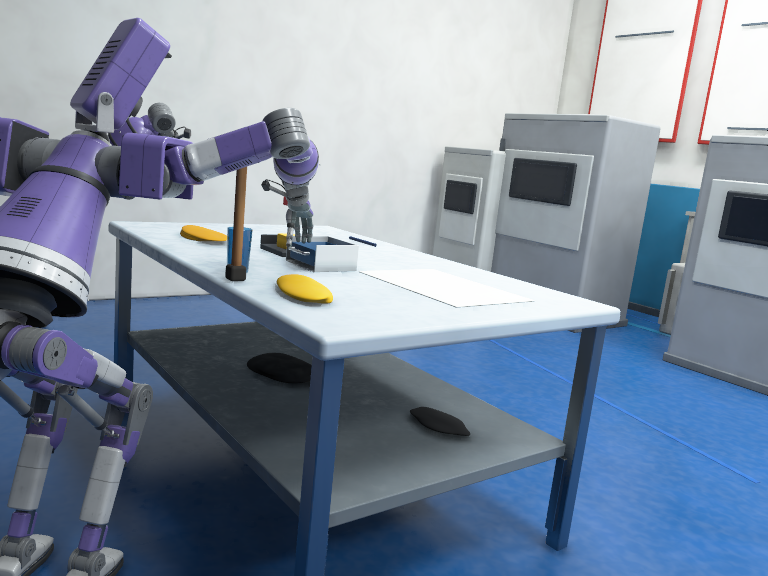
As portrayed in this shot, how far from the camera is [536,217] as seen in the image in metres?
4.93

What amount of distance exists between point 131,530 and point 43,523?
249 millimetres

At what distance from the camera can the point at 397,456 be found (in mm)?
1733

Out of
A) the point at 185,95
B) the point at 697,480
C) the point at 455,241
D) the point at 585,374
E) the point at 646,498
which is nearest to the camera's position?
the point at 585,374

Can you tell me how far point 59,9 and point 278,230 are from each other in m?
2.23

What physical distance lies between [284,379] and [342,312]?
0.80m

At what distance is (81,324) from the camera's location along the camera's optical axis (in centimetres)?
369.4

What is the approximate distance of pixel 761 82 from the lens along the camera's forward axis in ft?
15.75

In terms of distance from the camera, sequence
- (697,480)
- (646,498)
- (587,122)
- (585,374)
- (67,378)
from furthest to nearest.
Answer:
(587,122) → (697,480) → (646,498) → (585,374) → (67,378)

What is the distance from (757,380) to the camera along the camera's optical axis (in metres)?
3.76

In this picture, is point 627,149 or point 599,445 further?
point 627,149

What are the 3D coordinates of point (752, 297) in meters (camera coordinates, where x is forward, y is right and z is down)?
(3.761, 2.149, 0.055)

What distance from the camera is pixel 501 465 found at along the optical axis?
176.1 cm

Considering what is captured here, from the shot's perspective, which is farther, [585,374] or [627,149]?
[627,149]

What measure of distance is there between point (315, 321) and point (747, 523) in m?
1.84

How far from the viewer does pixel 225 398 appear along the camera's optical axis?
6.556 ft

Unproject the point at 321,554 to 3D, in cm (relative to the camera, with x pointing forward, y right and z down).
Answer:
(139.5, -13.5, 57.7)

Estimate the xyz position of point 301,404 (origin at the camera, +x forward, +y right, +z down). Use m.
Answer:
(2.014, -0.258, 0.364)

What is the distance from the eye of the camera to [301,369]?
2.22 meters

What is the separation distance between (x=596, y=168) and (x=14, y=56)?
146.00 inches

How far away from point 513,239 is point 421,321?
3.84m

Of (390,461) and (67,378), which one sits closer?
(67,378)

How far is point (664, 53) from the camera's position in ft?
17.70
